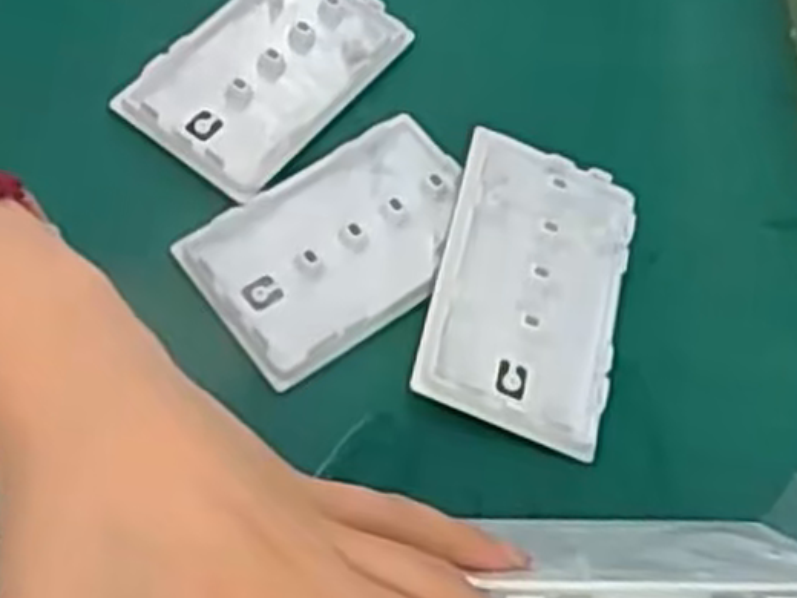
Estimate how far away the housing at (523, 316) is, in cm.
39.0
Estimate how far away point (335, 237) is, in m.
0.41
